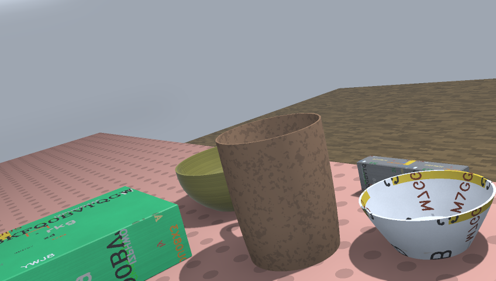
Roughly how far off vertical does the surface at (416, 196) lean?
27 deg

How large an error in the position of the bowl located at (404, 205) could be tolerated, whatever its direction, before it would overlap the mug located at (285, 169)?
20 millimeters

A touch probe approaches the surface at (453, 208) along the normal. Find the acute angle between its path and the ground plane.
28 deg

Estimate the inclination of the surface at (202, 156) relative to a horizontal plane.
87 deg

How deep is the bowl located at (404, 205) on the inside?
33 millimeters

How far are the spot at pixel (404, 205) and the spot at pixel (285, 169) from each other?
119 millimeters

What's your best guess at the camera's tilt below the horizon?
12 deg

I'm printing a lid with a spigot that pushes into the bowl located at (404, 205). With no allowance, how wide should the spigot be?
93 millimeters

